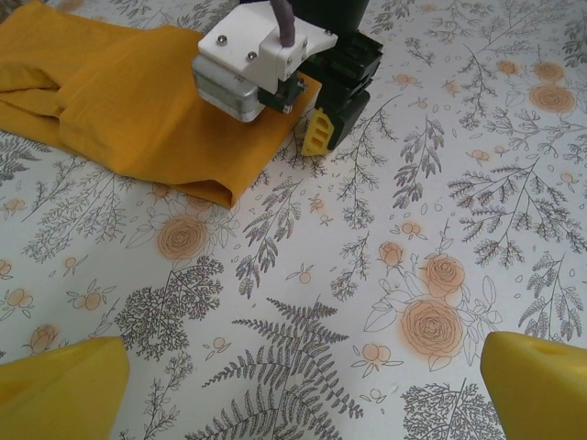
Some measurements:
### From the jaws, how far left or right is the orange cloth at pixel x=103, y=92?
Left 7.2 in.

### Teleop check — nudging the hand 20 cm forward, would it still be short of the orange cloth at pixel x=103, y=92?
Yep.

